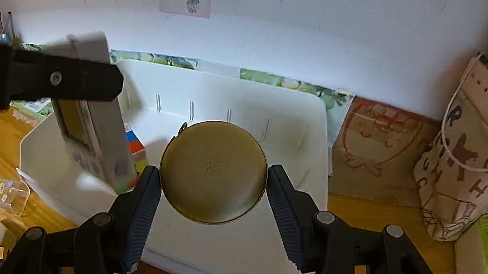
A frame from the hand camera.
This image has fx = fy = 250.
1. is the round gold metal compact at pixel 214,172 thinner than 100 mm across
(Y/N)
Y.
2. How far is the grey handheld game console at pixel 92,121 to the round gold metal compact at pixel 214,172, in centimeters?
6.4 cm.
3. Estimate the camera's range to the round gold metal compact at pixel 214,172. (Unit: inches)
4.4 in.
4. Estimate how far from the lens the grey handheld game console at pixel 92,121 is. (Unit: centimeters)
11.0 cm.
